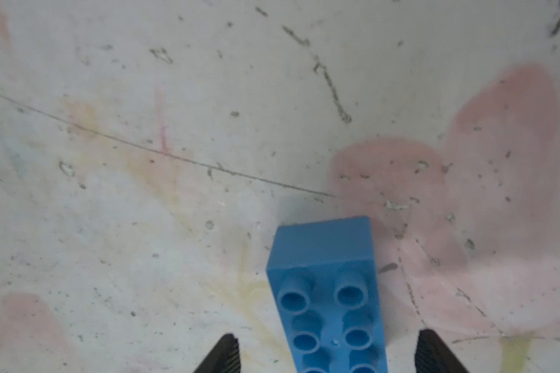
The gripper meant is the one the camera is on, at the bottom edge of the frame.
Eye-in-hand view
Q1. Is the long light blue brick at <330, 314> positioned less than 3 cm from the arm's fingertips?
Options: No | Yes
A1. Yes

